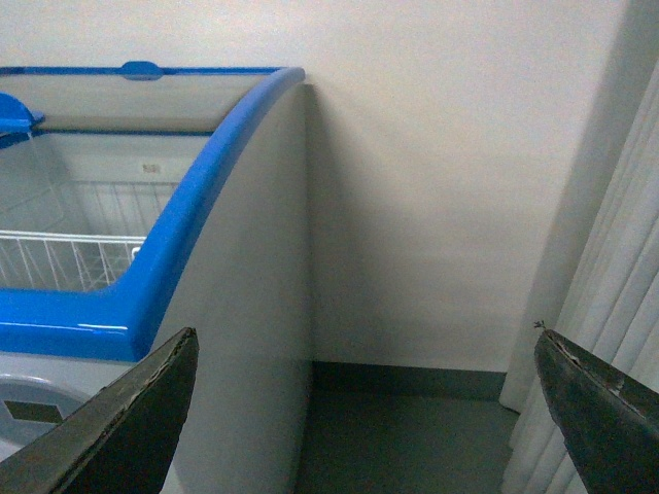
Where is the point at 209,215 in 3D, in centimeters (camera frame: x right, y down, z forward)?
(-9.1, -2.8, 31.1)

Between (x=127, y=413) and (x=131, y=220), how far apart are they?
31.21 inches

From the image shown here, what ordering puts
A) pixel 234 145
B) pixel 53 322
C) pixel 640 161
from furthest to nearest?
pixel 640 161
pixel 234 145
pixel 53 322

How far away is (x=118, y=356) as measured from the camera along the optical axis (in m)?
0.228

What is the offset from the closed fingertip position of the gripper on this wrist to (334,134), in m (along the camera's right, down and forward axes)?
(-0.001, -0.229, 0.618)

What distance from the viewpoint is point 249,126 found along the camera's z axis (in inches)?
16.03

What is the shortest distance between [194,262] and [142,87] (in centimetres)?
44.4

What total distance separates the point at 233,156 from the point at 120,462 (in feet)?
1.042

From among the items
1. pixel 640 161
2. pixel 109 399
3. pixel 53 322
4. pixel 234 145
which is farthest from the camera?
pixel 640 161

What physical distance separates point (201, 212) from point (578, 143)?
653 mm

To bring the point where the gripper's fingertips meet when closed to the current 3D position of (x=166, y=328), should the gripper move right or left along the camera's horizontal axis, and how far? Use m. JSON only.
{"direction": "left", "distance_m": 0.108}

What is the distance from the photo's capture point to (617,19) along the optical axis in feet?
1.903

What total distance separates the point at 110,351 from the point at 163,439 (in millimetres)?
168

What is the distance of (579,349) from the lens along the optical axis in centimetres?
8.9

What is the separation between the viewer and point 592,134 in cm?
65.9

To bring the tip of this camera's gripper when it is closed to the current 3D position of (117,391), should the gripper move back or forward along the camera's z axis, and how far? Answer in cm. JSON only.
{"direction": "back", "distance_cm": 2.5}

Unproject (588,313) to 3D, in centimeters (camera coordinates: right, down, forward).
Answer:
(37.3, 8.9, 58.7)

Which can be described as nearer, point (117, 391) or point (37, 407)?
point (117, 391)

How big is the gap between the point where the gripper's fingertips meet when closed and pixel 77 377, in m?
0.220

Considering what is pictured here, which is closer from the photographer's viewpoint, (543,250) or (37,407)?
(37,407)

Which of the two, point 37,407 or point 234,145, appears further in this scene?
point 234,145

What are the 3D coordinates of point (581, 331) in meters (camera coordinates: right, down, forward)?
(0.373, 0.119, 0.603)

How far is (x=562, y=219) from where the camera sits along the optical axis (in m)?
0.743

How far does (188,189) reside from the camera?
12.01 inches

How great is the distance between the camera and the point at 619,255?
1.737 feet

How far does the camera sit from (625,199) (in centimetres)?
53.2

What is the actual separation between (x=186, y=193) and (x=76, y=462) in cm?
26.0
